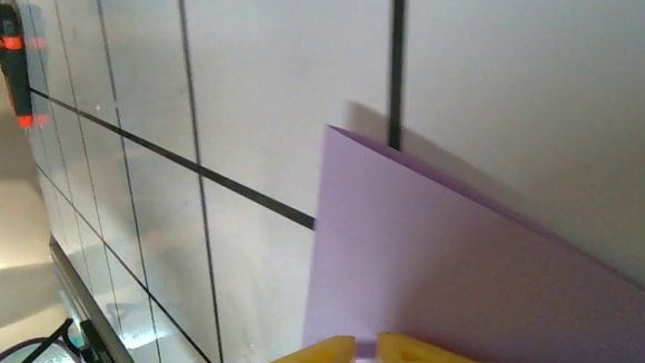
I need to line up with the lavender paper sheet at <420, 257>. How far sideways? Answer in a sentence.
I need to move sideways to line up with the lavender paper sheet at <420, 257>, and the move is 1.0 cm right.
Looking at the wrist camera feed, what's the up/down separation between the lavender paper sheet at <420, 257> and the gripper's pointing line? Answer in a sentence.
In the end effector frame, the vertical misalignment between the approach axis and the lavender paper sheet at <420, 257> is 2.4 cm up.
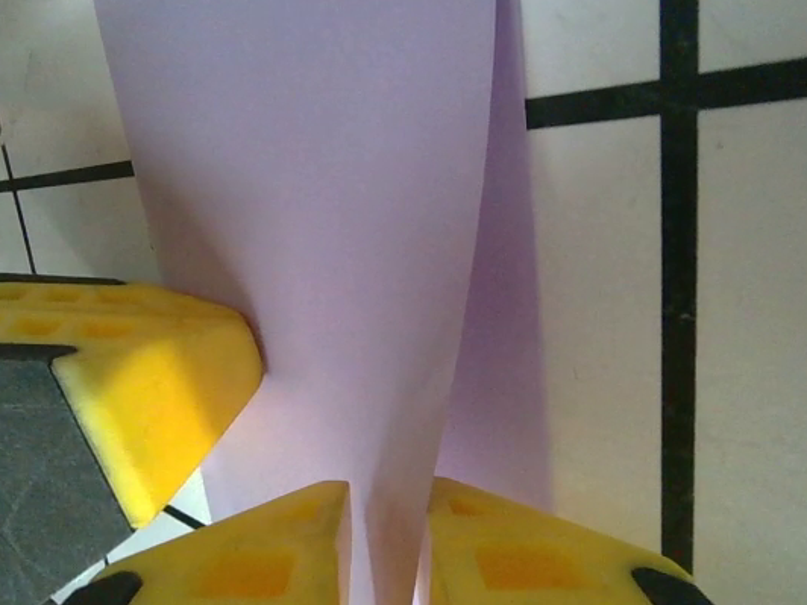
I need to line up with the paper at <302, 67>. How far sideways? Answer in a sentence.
I need to move sideways to line up with the paper at <302, 67>, and the move is 1.3 cm left.
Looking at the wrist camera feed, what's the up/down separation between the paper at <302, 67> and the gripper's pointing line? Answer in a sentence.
In the end effector frame, the vertical misalignment between the approach axis and the paper at <302, 67> is 6.1 cm up.
